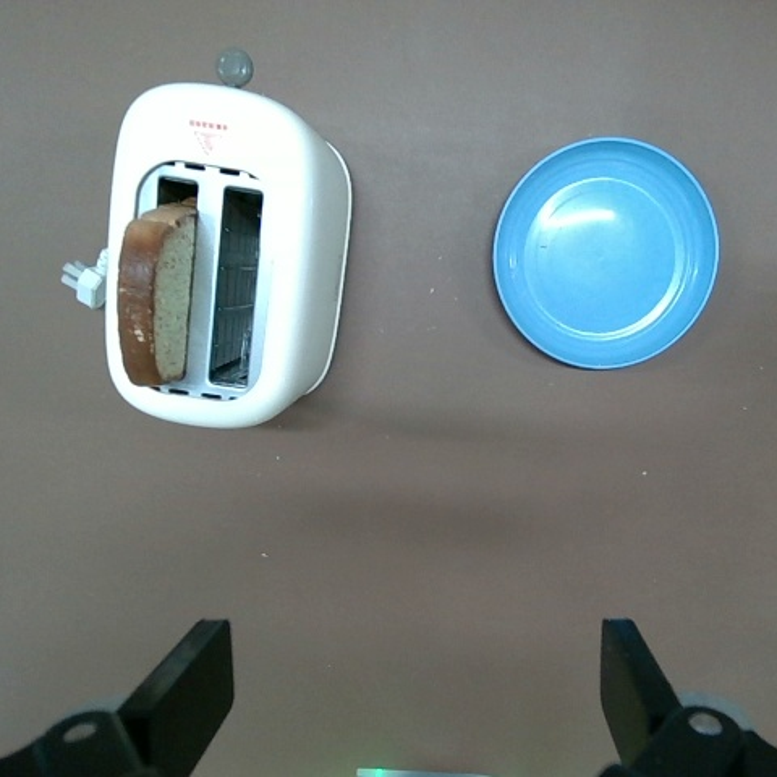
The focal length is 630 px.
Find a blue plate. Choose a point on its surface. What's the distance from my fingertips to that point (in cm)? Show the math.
Where the fingertips would meet: pixel (419, 632), depth ≈ 16.4 cm
Blue plate: pixel (606, 246), depth ≈ 56.2 cm
Forward = object depth − fingertip depth = 56.2 − 16.4 = 39.8 cm
Right of the fingertips ≈ 14.3 cm
Down from the fingertips ≈ -19.6 cm
Distance = √(forward² + right² + down²) = √(39.8² + 14.3² + (-19.6)²) = 46.6 cm
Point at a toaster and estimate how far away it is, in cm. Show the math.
Position in the image: (271, 186)
Opposite edges: (208, 426), (242, 91)
Span in pixels = √((242 − 208)² + (426 − 91)²) = 337 px
Real span ≈ 21.5 cm
Depth = focal length × real span / span in pixels = 630 × 21.5 / 337 = 40.2 cm
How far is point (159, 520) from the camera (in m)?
0.603
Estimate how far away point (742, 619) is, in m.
0.648
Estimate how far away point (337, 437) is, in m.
0.593
